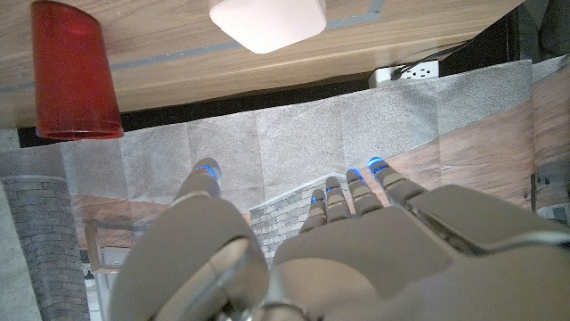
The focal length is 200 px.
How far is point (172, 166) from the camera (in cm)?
59.0
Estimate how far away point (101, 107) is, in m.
0.235
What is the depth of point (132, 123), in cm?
64.6
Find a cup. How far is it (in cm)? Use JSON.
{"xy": [74, 75], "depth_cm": 21.9}
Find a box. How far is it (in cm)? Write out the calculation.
Location: (268, 22)
Edges: (218, 27), (325, 27)
Span in the image = 325 - 218 = 107 px
Physical span ≈ 11.1 cm
Distance from the camera = focal length × physical span / span in the image = 200 × 11.1 / 107 = 20.7 cm
